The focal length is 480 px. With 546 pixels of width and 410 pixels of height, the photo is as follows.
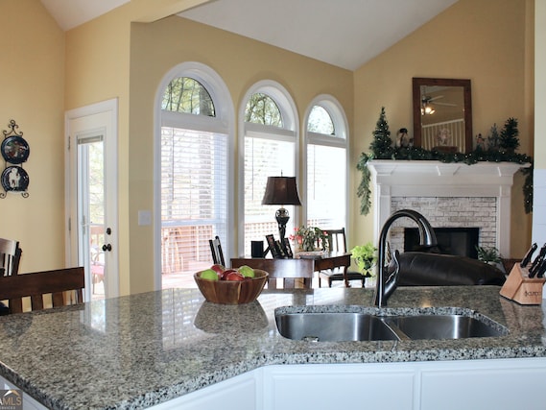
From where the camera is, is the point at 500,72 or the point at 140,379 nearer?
the point at 140,379

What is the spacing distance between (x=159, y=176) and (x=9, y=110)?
1541mm

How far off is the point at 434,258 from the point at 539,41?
176 cm

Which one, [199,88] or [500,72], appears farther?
[500,72]

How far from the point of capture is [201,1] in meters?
3.49

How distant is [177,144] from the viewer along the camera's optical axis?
4.35m

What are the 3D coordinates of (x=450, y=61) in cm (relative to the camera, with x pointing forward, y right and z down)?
(638, 236, -190)

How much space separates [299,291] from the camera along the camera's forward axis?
7.16ft

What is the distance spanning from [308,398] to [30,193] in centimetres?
399

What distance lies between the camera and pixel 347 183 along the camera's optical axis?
6517 mm

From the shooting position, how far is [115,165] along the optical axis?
405cm

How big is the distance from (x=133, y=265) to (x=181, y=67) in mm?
1806

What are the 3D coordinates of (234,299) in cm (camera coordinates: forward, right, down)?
(188, -15, 37)

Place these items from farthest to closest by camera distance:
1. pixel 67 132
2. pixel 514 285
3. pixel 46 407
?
pixel 67 132 → pixel 514 285 → pixel 46 407

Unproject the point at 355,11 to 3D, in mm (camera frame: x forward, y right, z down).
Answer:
(5301, 913, -2146)

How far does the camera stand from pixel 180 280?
4407 millimetres

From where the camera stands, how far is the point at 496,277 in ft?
10.5

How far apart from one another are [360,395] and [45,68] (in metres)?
4.43

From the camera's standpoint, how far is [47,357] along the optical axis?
130 cm

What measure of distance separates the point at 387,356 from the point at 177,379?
0.61m

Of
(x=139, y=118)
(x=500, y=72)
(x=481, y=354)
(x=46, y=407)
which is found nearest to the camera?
(x=46, y=407)

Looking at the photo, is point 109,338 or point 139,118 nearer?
point 109,338

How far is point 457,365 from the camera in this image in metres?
1.42
